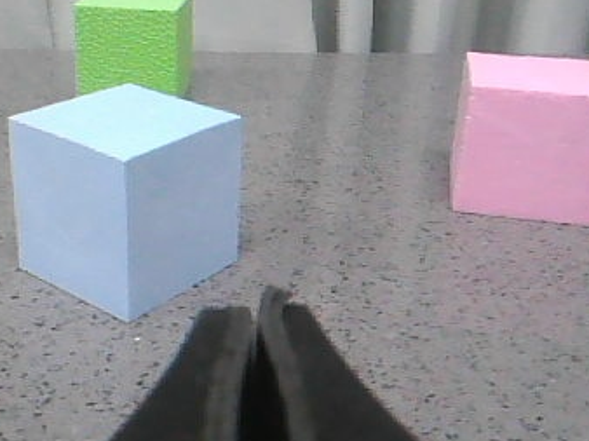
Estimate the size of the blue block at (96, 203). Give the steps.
Real size ≈ 8.1 cm
Endpoints: (16, 203), (237, 203)
Apparent size = 237 − 16 = 221 px
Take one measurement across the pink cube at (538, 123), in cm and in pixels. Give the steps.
Real size ≈ 7.6 cm
Endpoints: (527, 219), (546, 58)
Apparent size = √((546 − 527)² + (219 − 58)²) = 162 px
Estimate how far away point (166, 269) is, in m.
0.302
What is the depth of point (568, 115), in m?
0.359
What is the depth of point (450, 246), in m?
0.353
